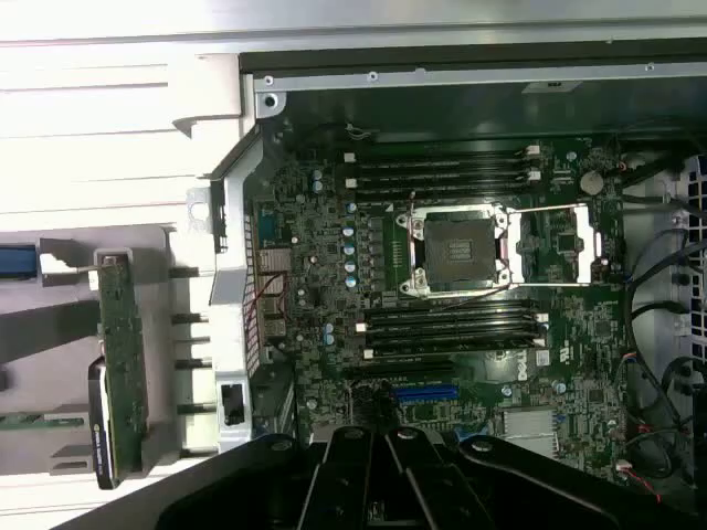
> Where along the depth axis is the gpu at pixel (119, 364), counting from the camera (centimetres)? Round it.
31 cm
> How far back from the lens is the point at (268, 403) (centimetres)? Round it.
27 cm
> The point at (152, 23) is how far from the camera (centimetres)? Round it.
37 cm
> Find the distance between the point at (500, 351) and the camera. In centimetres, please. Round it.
36 cm
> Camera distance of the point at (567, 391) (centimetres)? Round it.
37 cm
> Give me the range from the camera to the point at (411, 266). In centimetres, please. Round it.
36 cm
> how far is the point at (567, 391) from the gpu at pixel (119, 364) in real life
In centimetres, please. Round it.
36 cm
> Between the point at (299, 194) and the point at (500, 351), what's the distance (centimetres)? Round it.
21 cm
